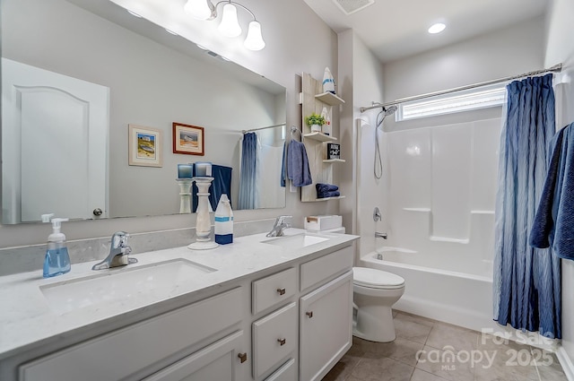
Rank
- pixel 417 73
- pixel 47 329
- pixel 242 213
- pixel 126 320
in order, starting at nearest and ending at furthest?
pixel 47 329 → pixel 126 320 → pixel 242 213 → pixel 417 73

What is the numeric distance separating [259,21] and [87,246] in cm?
166

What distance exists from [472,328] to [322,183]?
169cm

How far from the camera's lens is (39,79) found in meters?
0.92

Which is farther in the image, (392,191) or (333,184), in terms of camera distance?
(392,191)

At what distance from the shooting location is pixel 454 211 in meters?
2.77

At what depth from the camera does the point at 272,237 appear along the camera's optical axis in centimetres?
163

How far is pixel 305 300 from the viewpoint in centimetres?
124

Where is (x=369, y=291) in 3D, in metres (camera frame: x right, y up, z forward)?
(0.60, -0.74, 1.89)

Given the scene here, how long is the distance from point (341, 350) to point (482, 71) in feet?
9.73

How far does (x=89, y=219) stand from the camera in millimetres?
1025

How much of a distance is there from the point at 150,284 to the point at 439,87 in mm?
3289

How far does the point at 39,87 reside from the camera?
3.01 feet

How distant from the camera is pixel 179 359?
750 millimetres

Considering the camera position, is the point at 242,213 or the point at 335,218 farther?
the point at 335,218

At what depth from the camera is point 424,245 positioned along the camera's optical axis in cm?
288

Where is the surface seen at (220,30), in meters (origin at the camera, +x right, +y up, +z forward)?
(-0.38, 0.91, 1.49)

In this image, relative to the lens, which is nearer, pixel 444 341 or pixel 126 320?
pixel 126 320

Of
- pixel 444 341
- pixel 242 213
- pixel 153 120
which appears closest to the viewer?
pixel 153 120

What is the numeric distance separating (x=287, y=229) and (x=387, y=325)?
3.45 ft

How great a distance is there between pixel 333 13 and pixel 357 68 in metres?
0.55

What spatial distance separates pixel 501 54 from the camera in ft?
8.44

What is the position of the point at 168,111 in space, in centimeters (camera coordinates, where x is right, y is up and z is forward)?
(-58, 38, 127)
